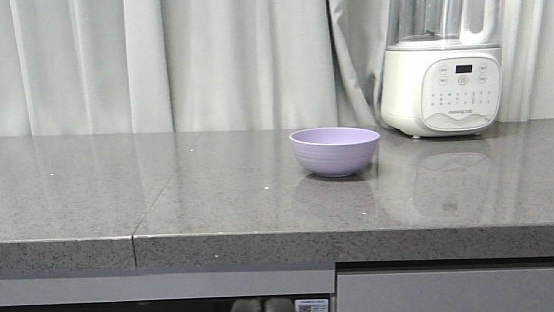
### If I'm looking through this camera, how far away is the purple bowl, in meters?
0.698

